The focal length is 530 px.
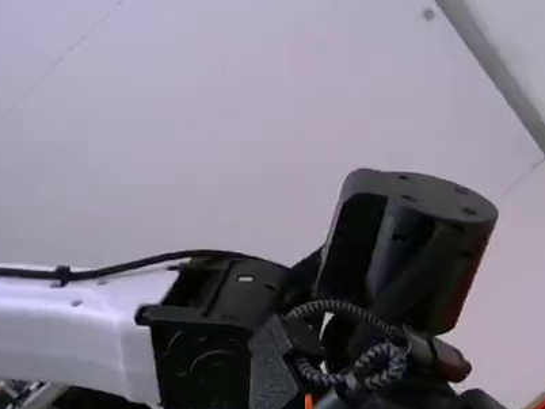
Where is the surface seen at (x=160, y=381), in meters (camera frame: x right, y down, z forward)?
(-0.053, 0.085, 0.251)

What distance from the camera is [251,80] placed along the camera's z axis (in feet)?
2.657

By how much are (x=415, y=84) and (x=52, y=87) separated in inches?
21.10

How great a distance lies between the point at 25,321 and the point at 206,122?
0.576 meters

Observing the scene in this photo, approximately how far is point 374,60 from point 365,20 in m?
0.058

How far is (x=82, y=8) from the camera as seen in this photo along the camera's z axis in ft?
2.539

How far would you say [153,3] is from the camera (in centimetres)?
78.2

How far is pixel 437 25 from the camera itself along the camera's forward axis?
0.831 metres

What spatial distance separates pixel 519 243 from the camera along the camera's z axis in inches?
28.32

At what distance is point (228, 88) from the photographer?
808 millimetres

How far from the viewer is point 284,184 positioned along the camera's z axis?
837mm

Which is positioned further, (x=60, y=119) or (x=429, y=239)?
(x=60, y=119)

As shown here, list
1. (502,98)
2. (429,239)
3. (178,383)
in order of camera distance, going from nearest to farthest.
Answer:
(429,239) < (178,383) < (502,98)

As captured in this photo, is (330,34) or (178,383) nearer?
(178,383)

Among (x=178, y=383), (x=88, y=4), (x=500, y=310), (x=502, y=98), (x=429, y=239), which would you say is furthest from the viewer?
(x=502, y=98)

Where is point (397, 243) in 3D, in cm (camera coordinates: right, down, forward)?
(5.3, 1.6, 22.3)

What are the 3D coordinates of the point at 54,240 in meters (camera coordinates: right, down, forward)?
(-0.326, 0.055, 0.817)

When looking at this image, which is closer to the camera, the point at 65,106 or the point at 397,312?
the point at 397,312

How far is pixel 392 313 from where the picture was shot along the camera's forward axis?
0.729 feet

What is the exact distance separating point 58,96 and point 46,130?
5.1cm

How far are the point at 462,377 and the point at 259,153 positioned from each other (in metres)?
0.627

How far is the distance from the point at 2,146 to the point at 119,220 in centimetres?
19.0

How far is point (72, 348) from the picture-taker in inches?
10.28
